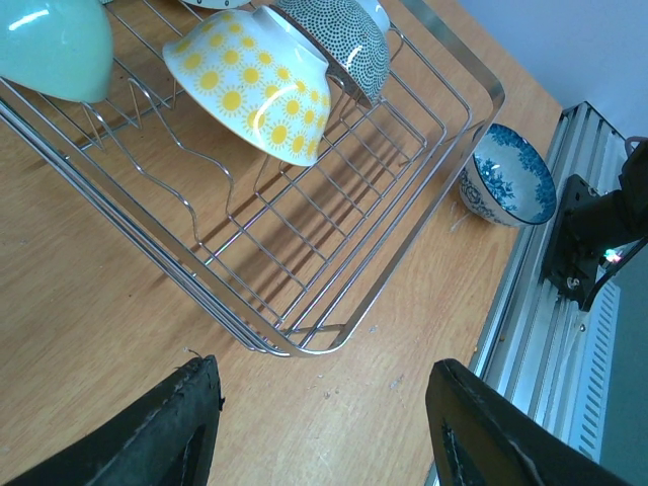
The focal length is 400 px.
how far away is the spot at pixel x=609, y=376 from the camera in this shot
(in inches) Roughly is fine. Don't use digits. seventeen inches
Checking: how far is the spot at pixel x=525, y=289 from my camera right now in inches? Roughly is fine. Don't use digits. seventeen inches
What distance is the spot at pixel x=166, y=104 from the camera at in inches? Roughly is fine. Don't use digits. twelve inches
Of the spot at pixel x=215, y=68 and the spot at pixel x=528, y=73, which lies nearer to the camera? the spot at pixel x=215, y=68
